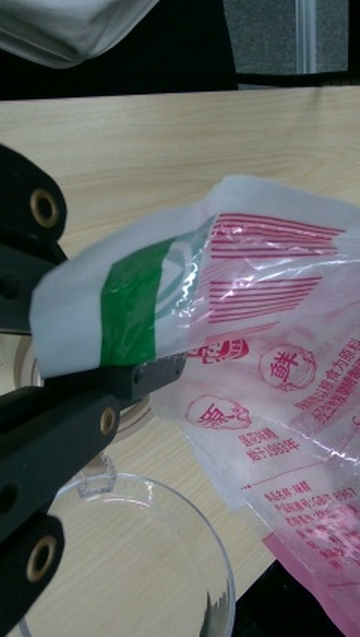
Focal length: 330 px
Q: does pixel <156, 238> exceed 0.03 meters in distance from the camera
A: Yep
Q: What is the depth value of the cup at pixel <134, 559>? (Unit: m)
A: Looks like 0.320 meters.
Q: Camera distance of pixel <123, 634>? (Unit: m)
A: I'd say 0.334 meters.
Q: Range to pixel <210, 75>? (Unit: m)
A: The depth is 0.339 meters.
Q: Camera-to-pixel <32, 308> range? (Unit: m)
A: Maybe 0.060 meters.
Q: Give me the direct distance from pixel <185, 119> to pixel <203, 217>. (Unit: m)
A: ~0.223 meters
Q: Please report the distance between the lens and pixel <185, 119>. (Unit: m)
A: Looks like 0.251 meters.
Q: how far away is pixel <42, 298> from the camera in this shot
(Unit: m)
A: That's 0.062 meters.
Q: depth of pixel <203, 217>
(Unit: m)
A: Around 0.072 meters.
